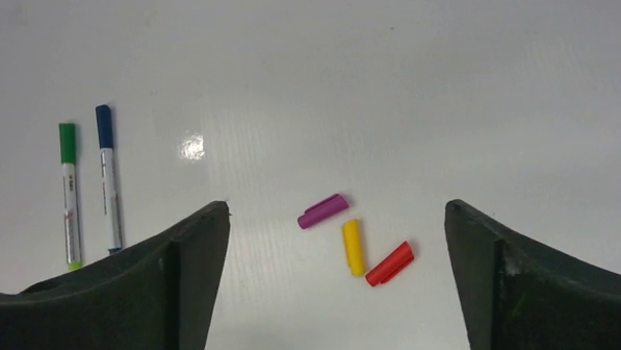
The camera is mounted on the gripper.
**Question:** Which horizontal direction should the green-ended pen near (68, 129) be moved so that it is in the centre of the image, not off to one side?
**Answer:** right

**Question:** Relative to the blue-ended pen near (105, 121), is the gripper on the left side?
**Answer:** no

